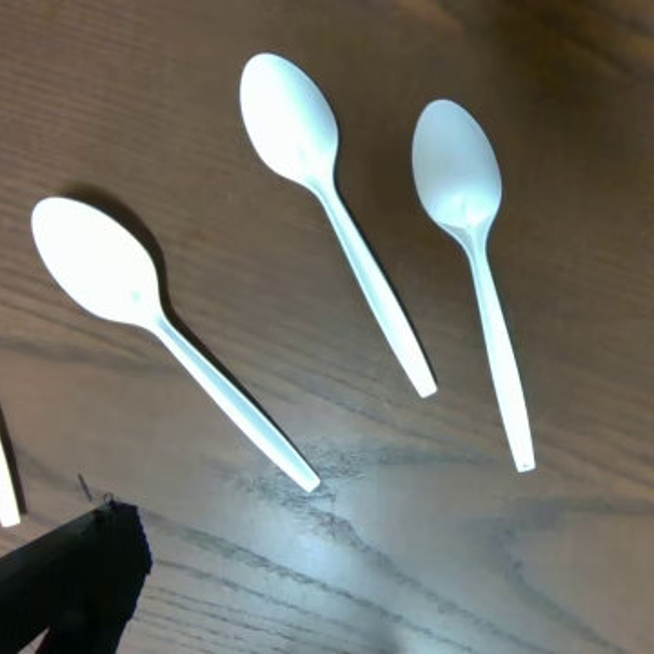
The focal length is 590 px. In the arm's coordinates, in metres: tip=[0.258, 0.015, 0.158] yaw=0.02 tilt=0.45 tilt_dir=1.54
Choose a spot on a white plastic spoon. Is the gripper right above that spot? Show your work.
White plastic spoon: at (95, 257)
Where the gripper would land: (401, 402)
Gap right in the picture ≈ -0.135 m
Gap up in the picture ≈ 0.064 m
Picture right, in the arm's axes = (cos(yaw), sin(yaw)) = (cos(0.02), sin(0.02)) = (1.000, 0.020)
Picture up, in the arm's axes = (-sin(yaw), cos(yaw)) = (-0.020, 1.000)
Move = gap right × picture right + gap up × picture up = -0.135 × (1.000, 0.020) + 0.064 × (-0.020, 1.000) = (-0.136, 0.061) m
Goal = tip + move = (0.258, 0.015) + (-0.136, 0.061) = (0.122, 0.076) m
Distance to move = √((-0.136)² + 0.061²) = 0.149 m
Lined up (within 0.02 m)? 0.149 ≥ 0.02, so no
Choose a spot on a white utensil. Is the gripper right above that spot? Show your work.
White utensil: at (289, 118)
Where the gripper would land: (401, 402)
Gap right in the picture ≈ -0.050 m
Gap up in the picture ≈ 0.124 m
Picture right, in the arm's axes = (cos(yaw), sin(yaw)) = (cos(0.02), sin(0.02)) = (1.000, 0.020)
Picture up, in the arm's axes = (-sin(yaw), cos(yaw)) = (-0.020, 1.000)
Move = gap right × picture right + gap up × picture up = -0.050 × (1.000, 0.020) + 0.124 × (-0.020, 1.000) = (-0.052, 0.123) m
Goal = tip + move = (0.258, 0.015) + (-0.052, 0.123) = (0.206, 0.138) m
Distance to move = √((-0.052)² + 0.123²) = 0.134 m
Lined up (within 0.02 m)? 0.134 ≥ 0.02, so no
